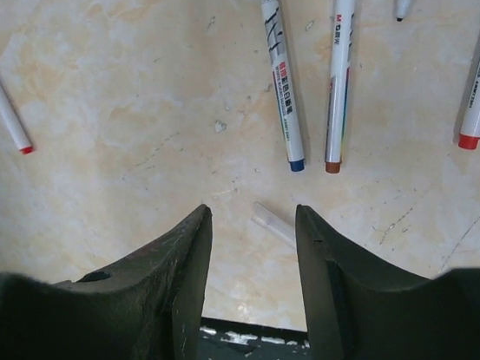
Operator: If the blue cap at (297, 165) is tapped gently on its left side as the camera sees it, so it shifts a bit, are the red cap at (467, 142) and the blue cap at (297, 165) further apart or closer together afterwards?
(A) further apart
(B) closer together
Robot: (B) closer together
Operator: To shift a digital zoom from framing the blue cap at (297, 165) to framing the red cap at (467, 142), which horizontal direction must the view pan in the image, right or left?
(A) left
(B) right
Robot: (B) right
